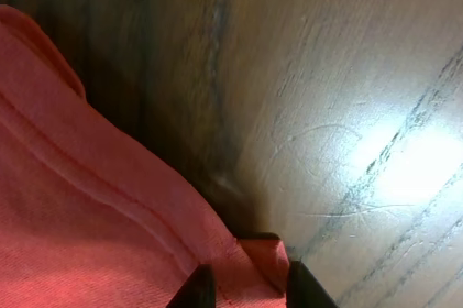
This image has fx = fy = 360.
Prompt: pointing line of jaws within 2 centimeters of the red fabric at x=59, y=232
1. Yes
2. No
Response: 2.

